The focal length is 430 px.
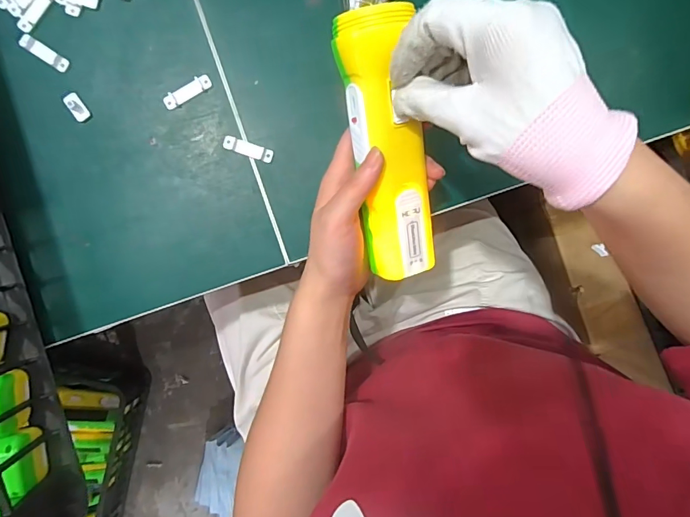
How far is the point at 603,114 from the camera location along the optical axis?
0.669 feet

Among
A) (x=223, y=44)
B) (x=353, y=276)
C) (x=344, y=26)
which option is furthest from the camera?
(x=223, y=44)

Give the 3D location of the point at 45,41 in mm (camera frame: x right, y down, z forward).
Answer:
(-219, -159, 316)

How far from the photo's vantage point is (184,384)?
105.9 cm

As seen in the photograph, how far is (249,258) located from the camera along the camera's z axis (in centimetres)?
32.9

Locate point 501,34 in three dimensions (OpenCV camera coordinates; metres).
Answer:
(0.068, -0.097, 0.187)

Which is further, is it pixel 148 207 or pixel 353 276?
pixel 148 207

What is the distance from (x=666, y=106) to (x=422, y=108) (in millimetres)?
240

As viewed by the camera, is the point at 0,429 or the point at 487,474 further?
the point at 0,429

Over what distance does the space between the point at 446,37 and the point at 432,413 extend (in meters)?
0.209

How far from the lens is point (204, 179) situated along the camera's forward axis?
1.060ft

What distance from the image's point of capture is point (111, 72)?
0.320 meters

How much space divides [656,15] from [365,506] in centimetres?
40.6

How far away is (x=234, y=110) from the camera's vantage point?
0.323 metres

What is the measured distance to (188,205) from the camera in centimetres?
32.5

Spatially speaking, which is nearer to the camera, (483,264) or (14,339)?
(14,339)

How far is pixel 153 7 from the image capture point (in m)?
0.318

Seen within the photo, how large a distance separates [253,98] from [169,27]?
3.12 inches

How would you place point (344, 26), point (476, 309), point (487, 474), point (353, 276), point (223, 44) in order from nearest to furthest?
point (487, 474) < point (344, 26) < point (353, 276) < point (223, 44) < point (476, 309)

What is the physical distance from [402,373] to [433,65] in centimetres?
22.6

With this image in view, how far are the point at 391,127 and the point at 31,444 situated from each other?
327mm

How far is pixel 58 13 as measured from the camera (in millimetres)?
316

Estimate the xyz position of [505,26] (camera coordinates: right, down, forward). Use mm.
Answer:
(69, -100, 186)
